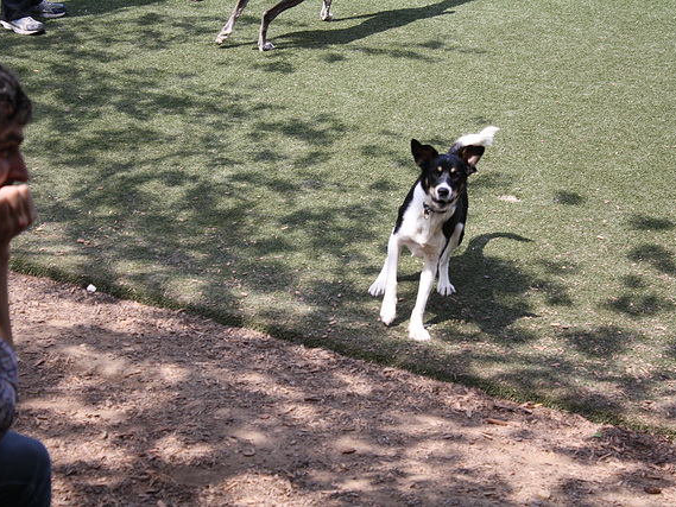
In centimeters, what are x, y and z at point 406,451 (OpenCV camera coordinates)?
(34, 97, 365)

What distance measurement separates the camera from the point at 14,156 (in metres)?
1.80

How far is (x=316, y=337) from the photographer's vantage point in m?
4.70

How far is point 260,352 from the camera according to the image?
4.56m

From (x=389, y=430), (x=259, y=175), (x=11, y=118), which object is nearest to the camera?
(x=11, y=118)

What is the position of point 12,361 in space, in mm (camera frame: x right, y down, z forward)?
(-799, 265, 1822)

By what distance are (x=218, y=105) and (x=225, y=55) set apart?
1613 millimetres

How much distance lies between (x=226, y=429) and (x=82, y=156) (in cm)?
428

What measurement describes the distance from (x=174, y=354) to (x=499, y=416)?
1915 mm

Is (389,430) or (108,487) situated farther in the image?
(389,430)

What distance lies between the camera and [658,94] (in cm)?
869

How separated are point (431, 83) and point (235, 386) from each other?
19.0 ft

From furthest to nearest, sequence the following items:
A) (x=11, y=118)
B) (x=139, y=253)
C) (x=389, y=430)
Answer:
1. (x=139, y=253)
2. (x=389, y=430)
3. (x=11, y=118)

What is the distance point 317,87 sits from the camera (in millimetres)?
8764

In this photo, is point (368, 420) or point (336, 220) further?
point (336, 220)

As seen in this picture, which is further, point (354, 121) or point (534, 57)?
point (534, 57)

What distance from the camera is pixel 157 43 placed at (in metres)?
9.90

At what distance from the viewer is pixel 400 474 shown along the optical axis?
3.45 m

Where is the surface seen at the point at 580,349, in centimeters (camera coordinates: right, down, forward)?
(154, 61, 474)

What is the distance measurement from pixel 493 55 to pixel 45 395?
7551mm

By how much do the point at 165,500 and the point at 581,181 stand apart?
5112 millimetres

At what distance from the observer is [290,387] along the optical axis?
4.19 meters

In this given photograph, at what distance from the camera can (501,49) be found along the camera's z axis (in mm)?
9871
